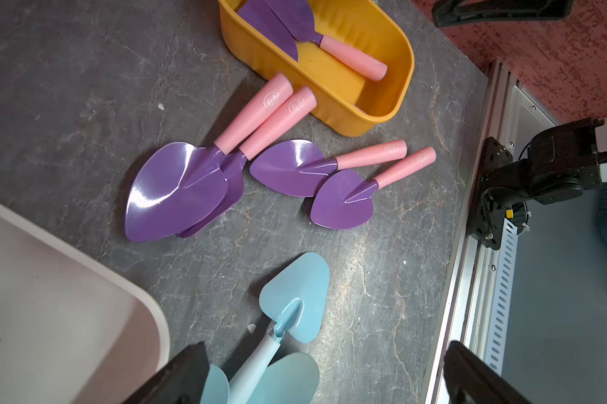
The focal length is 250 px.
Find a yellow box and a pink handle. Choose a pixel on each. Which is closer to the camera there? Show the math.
Yellow box: pixel (359, 21), depth ≈ 35.0 cm
Pink handle: pixel (276, 91), depth ≈ 26.2 cm
Compare the depths: 26.2 < 35.0
Closer: pink handle
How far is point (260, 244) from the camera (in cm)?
27.7
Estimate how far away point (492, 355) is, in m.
0.373
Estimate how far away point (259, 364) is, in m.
0.228
